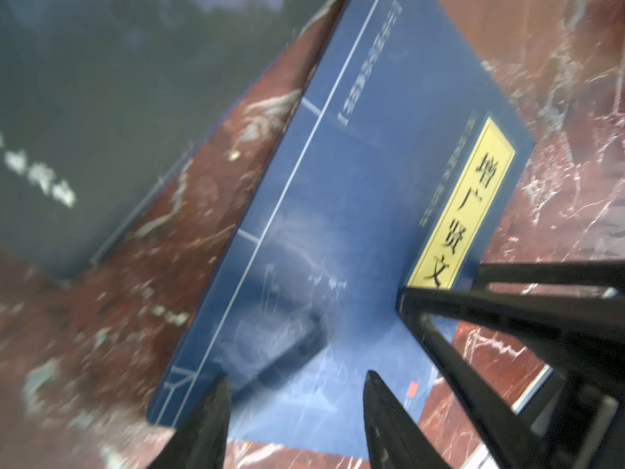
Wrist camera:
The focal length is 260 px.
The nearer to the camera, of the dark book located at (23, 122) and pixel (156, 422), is the dark book located at (23, 122).
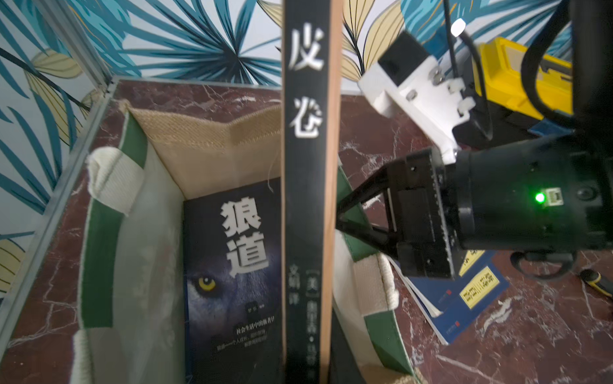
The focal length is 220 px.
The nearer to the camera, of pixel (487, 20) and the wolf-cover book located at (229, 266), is the wolf-cover book located at (229, 266).
